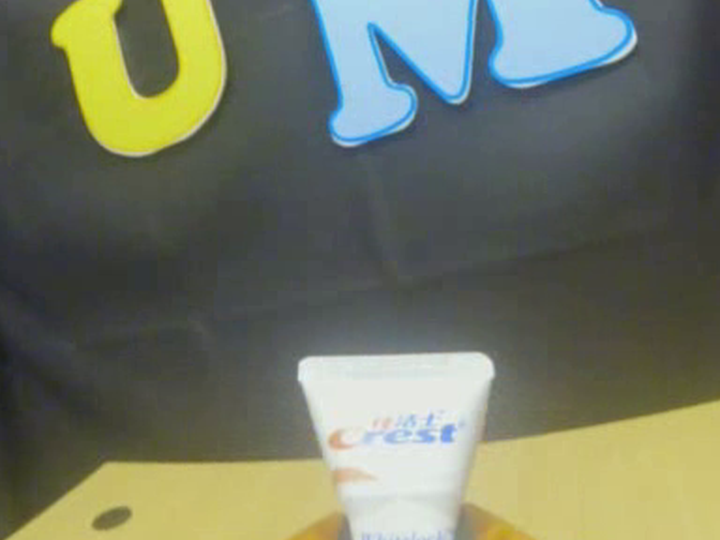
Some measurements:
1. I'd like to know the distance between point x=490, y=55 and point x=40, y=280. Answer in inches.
31.5
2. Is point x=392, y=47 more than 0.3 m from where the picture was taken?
yes
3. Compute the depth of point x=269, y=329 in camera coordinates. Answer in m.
0.751
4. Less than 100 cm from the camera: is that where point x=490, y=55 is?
yes
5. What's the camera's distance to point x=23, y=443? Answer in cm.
91.7
